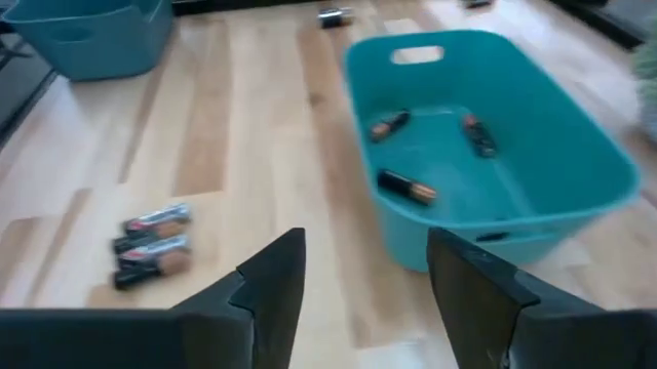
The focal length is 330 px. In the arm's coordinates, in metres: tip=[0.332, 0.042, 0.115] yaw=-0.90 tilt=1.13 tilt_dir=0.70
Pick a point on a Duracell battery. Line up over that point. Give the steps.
Duracell battery: pixel (393, 123)
Spot straight below the gripper: (364, 359)
Error right in the picture ≈ 0.041 m
Error up in the picture ≈ 0.201 m
Picture right, in the arm's axes = (cos(yaw), sin(yaw)) = (cos(-0.90), sin(-0.90)) = (0.622, -0.783)
Picture up, in the arm's axes = (-sin(yaw), cos(yaw)) = (0.783, 0.622)
Move = error right × picture right + error up × picture up = 0.041 × (0.622, -0.783) + 0.201 × (0.783, 0.622) = (0.183, 0.093) m
New position = tip + move = (0.332, 0.042) + (0.183, 0.093) = (0.515, 0.135) m
Length of the move = √(0.183² + 0.093²) = 0.205 m
Lined up already (within 0.02 m)? 0.205 ≥ 0.02, so no
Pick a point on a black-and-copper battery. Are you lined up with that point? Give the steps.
Black-and-copper battery: pixel (479, 137)
Spot straight below the gripper: (364, 359)
Error right in the picture ≈ 0.117 m
Error up in the picture ≈ 0.178 m
Picture right, in the arm's axes = (cos(yaw), sin(yaw)) = (cos(-0.90), sin(-0.90)) = (0.622, -0.783)
Picture up, in the arm's axes = (-sin(yaw), cos(yaw)) = (0.783, 0.622)
Move = error right × picture right + error up × picture up = 0.117 × (0.622, -0.783) + 0.178 × (0.783, 0.622) = (0.212, 0.019) m
New position = tip + move = (0.332, 0.042) + (0.212, 0.019) = (0.544, 0.061) m
Length of the move = √(0.212² + 0.019²) = 0.213 m
Lined up (within 0.02 m)? 0.213 ≥ 0.02, so no
